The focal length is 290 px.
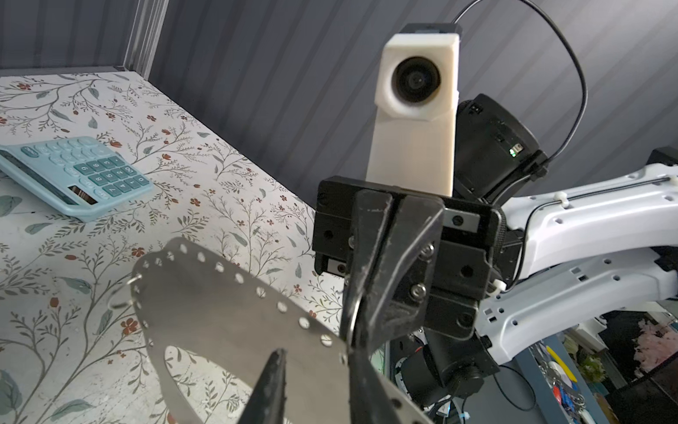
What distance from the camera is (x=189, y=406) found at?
265 mm

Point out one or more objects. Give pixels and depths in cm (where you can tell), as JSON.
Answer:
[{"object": "keyring", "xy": [224, 312]}, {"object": "calculator", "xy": [66, 176], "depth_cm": 32.1}]

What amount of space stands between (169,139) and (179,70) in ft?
0.725

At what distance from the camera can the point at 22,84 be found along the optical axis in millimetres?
399

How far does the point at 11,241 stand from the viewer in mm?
268

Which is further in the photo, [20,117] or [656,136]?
[656,136]

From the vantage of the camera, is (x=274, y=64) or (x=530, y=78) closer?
(x=530, y=78)

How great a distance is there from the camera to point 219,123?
67.5 centimetres

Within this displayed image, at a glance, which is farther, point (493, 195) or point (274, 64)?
point (274, 64)

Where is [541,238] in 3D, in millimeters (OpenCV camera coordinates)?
(188, 22, 290)

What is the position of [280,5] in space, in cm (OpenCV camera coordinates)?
(-11.7, -38.0, 55.3)

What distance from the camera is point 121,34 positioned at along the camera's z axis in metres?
0.572

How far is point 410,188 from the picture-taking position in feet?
0.571

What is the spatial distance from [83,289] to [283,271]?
25.7cm

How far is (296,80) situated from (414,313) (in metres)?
0.559

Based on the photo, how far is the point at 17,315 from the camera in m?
0.239

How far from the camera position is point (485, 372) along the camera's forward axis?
1.252 feet

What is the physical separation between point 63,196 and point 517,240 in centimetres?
46.8
